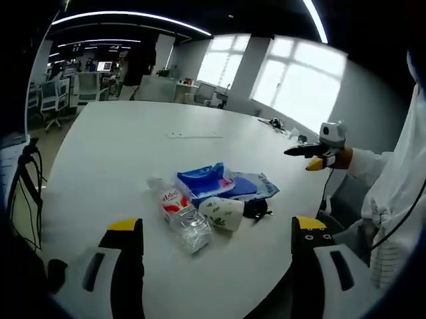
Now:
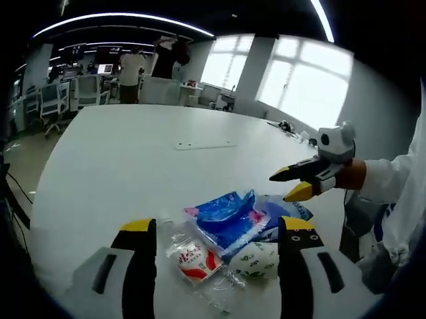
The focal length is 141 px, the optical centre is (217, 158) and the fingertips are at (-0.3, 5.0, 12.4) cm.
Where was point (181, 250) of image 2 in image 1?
[165, 192]
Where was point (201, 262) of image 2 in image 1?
[177, 201]
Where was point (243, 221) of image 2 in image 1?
[214, 184]
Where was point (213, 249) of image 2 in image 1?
[188, 196]
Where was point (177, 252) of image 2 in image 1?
[162, 194]
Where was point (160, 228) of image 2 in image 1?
[152, 185]
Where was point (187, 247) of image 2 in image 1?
[169, 191]
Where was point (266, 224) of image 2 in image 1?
[232, 189]
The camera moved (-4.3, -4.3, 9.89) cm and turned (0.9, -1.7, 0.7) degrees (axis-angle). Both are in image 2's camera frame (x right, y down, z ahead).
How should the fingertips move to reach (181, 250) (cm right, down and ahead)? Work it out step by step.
Match in image 1: (165, 192)
Lens distortion: too large to triangulate
Depth by eye: about 13.9 cm
Right of the camera: about -4.3 cm
Down from the camera: about 11.1 cm
From the fingertips = (right, down, depth) - fingertips = (-4.3, 11.1, 13.9) - (-0.3, 5.0, 12.4) = (-4.0, 6.1, 1.5) cm
Between the fingers? no
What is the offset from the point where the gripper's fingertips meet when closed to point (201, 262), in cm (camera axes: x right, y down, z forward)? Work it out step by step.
Match in image 1: (177, 201)
Lens distortion: too large to triangulate
Depth by eye: about 13.1 cm
Right of the camera: about -1.9 cm
Down from the camera: about 12.2 cm
From the fingertips = (right, down, depth) - fingertips = (-1.9, 12.2, 13.1) - (-0.3, 5.0, 12.4) = (-1.6, 7.2, 0.7) cm
Between the fingers? no
